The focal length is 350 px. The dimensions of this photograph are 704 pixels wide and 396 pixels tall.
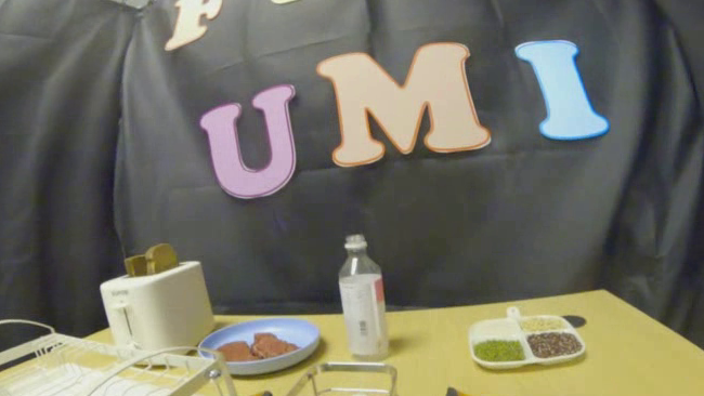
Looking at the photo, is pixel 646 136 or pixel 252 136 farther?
pixel 252 136

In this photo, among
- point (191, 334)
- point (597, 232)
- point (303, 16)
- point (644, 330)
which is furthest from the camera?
point (303, 16)

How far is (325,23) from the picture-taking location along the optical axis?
2.773 ft

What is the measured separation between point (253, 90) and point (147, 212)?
1.755ft

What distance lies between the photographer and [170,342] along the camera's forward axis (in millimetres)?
475

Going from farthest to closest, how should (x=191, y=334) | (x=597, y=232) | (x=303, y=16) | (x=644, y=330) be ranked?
(x=303, y=16) > (x=597, y=232) > (x=191, y=334) > (x=644, y=330)

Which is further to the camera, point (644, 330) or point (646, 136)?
point (646, 136)

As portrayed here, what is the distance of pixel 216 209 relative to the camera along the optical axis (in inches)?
35.74

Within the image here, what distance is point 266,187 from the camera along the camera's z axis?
866mm

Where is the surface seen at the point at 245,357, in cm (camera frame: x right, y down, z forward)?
(-16.6, 27.0, 46.8)

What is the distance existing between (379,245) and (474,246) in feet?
0.690

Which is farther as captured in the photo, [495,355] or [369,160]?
[369,160]

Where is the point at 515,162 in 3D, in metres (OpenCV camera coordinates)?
(0.342, -0.098, 0.700)

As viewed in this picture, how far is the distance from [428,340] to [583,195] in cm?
48.8

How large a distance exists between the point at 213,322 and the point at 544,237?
0.721 meters

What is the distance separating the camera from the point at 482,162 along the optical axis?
72.1 centimetres

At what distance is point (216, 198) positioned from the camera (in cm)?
90.8

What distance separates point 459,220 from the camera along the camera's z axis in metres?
0.730

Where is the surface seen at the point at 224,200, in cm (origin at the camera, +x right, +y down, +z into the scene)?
(-33.5, -0.2, 90.0)

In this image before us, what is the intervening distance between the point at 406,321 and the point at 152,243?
0.834 metres

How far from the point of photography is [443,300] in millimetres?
733

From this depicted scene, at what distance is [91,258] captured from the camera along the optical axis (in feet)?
2.923

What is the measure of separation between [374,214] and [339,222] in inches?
3.29
